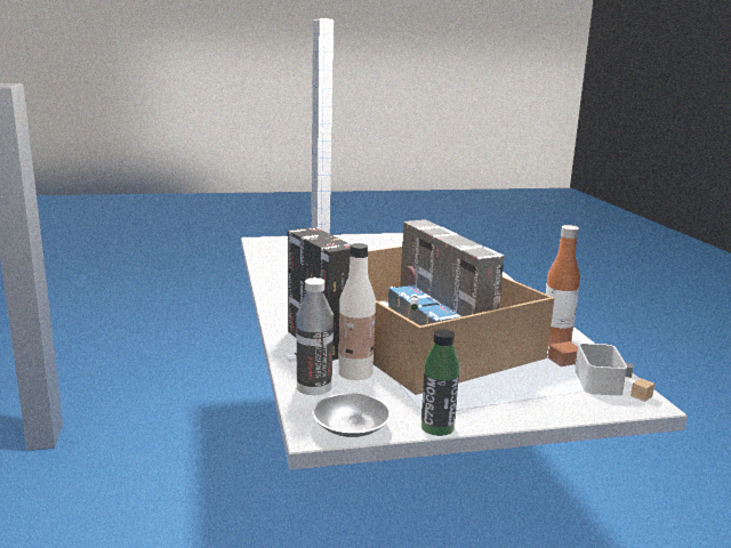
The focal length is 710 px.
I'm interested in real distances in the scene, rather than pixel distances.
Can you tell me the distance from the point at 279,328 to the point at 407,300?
0.873ft

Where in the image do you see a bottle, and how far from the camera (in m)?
(440, 386), 1.023 m

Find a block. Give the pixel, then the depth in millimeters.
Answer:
[642,389], 1168 millimeters

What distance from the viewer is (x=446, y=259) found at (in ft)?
4.285

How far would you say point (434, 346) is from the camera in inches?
40.41

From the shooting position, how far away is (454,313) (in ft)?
4.239

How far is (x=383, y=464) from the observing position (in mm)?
2077

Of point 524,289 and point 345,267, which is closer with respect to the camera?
point 345,267

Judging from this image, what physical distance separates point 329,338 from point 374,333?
0.101 metres

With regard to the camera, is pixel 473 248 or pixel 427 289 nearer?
pixel 473 248

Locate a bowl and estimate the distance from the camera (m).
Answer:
(351,414), 1.091 m

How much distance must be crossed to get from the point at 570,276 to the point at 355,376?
0.451 m

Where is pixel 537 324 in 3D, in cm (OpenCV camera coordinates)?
(30.9, 9.1, 127.5)

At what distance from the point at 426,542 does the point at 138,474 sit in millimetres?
828

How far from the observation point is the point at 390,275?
1570 millimetres

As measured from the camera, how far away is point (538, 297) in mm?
1306

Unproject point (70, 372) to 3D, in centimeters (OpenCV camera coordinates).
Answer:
(-106.7, 35.7, 256.3)

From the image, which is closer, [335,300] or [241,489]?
[335,300]

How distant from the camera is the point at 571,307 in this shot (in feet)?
4.425

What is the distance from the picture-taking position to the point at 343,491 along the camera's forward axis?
1945mm
